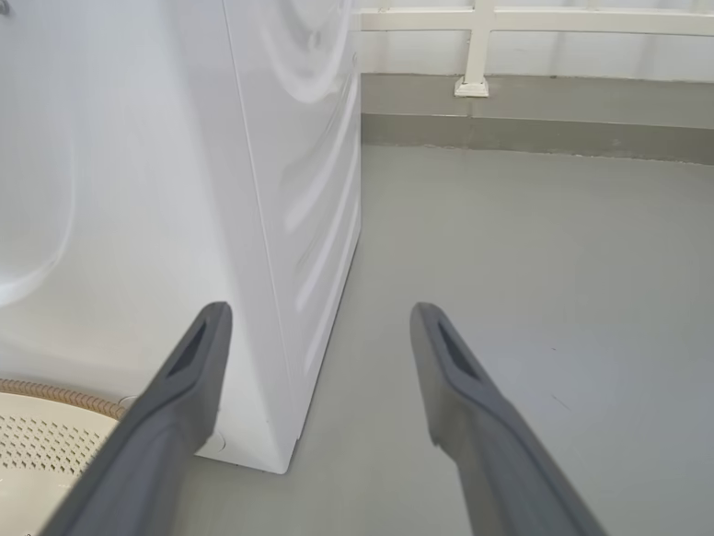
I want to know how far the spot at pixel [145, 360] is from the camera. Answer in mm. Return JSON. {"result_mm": 324}
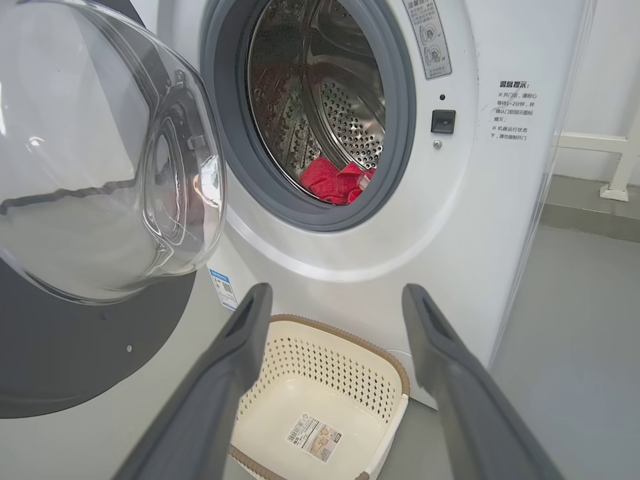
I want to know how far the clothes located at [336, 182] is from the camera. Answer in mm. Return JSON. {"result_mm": 502}
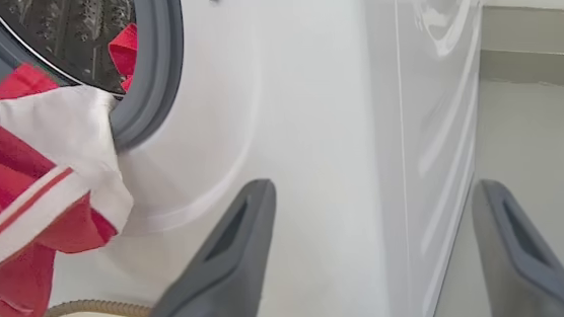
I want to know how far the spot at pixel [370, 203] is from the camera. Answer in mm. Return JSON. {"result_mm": 297}
